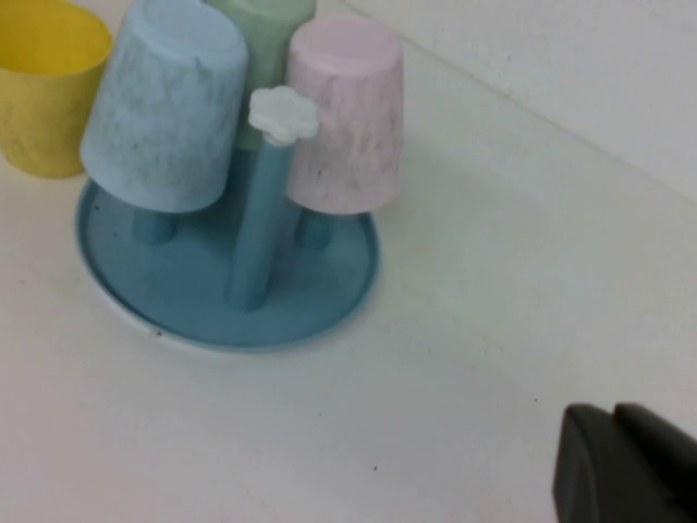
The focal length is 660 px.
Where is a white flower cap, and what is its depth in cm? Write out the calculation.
Position in the image: (284, 114)
Edges: (249, 116), (318, 116)
Apparent size = 318 − 249 = 69 px
Real size ≈ 3.1 cm
Distance = focal length × real size ÷ apparent size = 660 × 3.1 ÷ 69 = 29.7 cm
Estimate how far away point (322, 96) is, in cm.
32.7
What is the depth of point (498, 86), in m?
0.623
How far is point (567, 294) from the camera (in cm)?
47.3
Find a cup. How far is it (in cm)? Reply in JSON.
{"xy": [54, 44], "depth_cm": 41.0}
